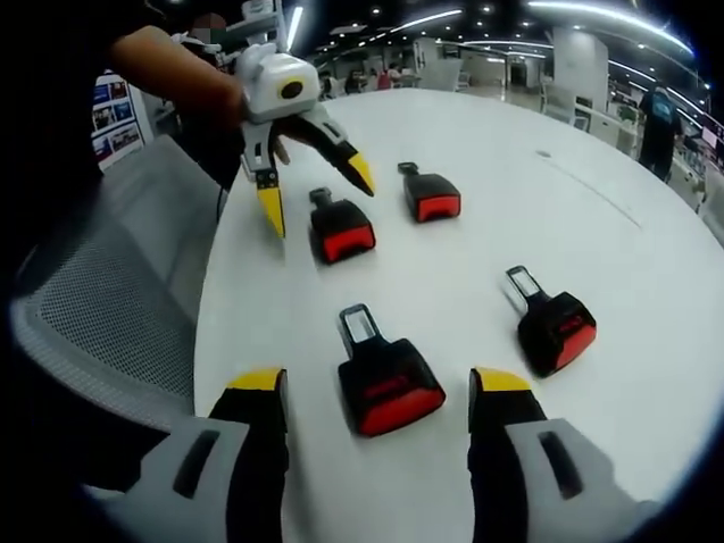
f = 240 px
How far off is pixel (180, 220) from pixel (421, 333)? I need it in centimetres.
40.3 cm.
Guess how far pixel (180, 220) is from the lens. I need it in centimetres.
31.5 cm.
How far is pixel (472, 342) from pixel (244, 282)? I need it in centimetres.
21.4 cm.
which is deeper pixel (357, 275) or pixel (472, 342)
Pixel (357, 275).
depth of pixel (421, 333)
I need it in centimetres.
15.9 cm.
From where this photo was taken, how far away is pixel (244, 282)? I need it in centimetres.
22.7 cm.
